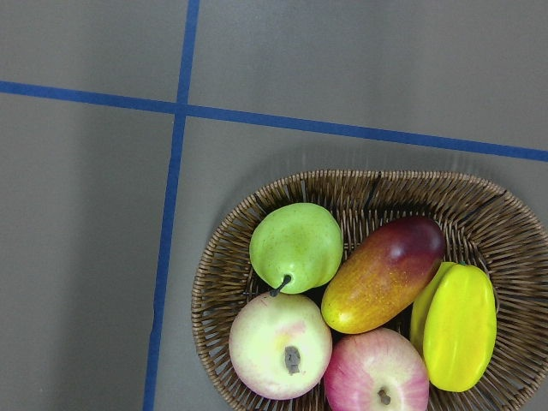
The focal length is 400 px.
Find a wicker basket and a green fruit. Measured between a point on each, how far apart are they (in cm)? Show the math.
Wicker basket: pixel (491, 231), depth ≈ 35.1 cm
Green fruit: pixel (295, 246), depth ≈ 28.5 cm
Gap across the image ≈ 17.8 cm
Depth gap = 35.1 - 28.5 = 6.6 cm
Straight-line distance = √(gap across the image² + depth gap²) = √(17.8² + 6.6²) = 19.0 cm
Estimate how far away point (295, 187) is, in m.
0.328
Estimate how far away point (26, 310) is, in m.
0.362
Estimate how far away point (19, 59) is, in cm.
35.0
